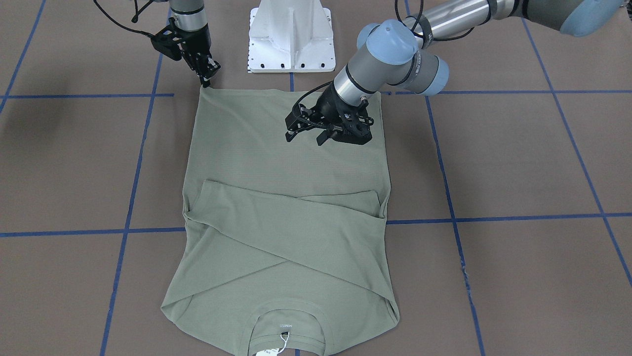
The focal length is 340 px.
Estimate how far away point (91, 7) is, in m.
1.10
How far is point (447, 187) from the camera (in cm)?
89.5
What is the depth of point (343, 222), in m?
0.82
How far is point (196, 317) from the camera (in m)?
0.73
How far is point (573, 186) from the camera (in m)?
0.92
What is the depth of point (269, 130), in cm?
94.3
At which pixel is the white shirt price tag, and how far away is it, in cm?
(270, 351), 71.5 cm
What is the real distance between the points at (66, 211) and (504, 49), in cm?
135.4
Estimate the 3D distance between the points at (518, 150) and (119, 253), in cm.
106.5
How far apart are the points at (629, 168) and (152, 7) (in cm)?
152.0
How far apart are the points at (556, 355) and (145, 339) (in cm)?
88.3
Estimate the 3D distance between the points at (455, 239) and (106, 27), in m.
1.20
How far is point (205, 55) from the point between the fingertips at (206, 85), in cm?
12.4
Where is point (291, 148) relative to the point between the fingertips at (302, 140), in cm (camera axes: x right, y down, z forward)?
-3.6, 0.8, 12.7
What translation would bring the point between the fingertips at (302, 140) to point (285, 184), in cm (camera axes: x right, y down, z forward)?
-4.9, 10.4, 8.6
